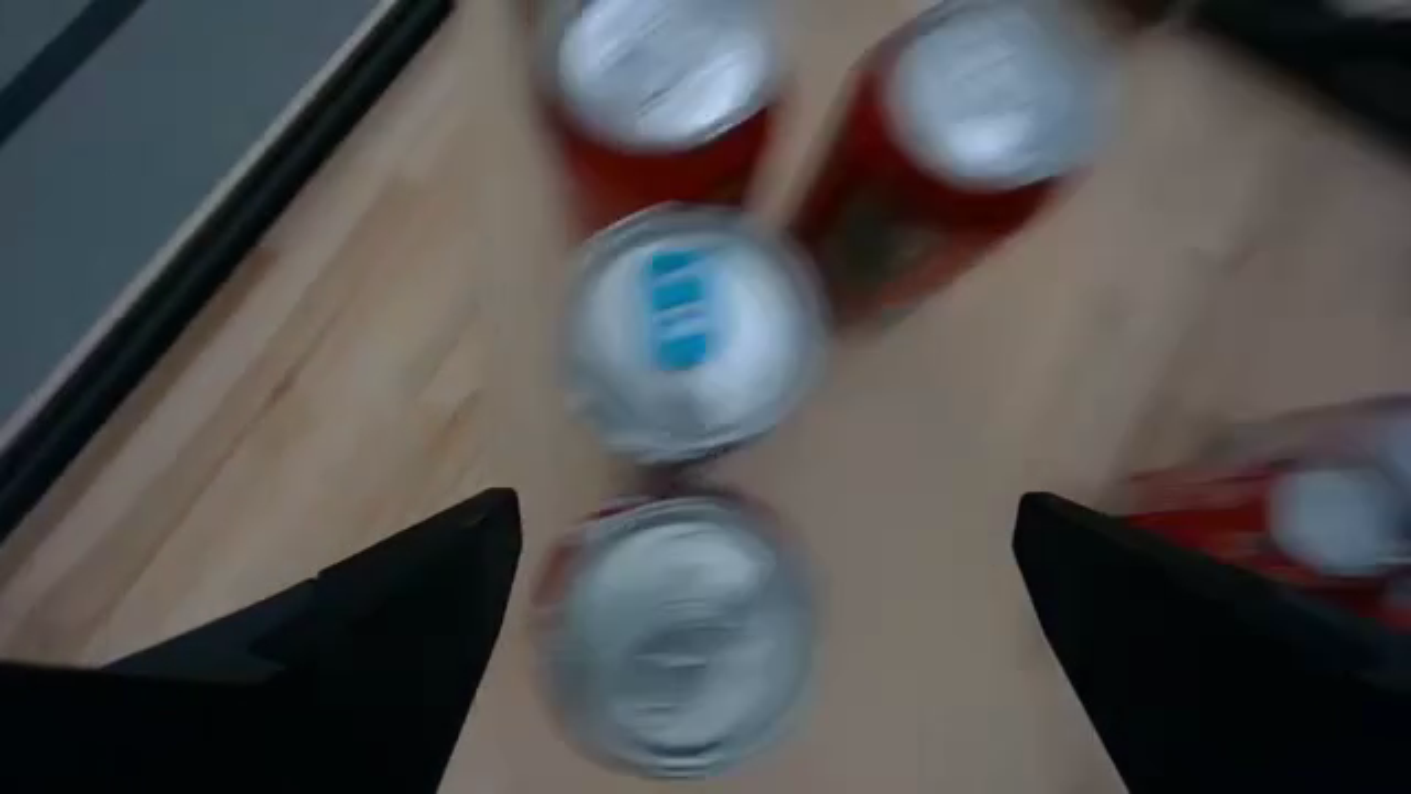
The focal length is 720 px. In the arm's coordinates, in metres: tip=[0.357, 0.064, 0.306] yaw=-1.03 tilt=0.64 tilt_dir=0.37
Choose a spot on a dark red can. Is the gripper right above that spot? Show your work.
Dark red can: pixel (671, 636)
Going straight down, the gripper lands at: (737, 548)
Gap right in the image ≈ -0.014 m
Gap up in the image ≈ -0.017 m
Image right, in the arm's axes = (cos(yaw), sin(yaw)) = (cos(-1.03), sin(-1.03)) = (0.515, -0.857)
Image up, in the arm's axes = (-sin(yaw), cos(yaw)) = (0.857, 0.515)
Move = gap right · image right + gap up · image up = -0.014 · (0.515, -0.857) + (-0.017) · (0.857, 0.515) = (-0.022, 0.003) m
New position = tip + move = (0.357, 0.064) + (-0.022, 0.003) = (0.335, 0.067) m
Distance to move = √((-0.022)² + 0.003²) = 0.022 m
Lined up (within 0.02 m)? 0.022 ≥ 0.02, so no
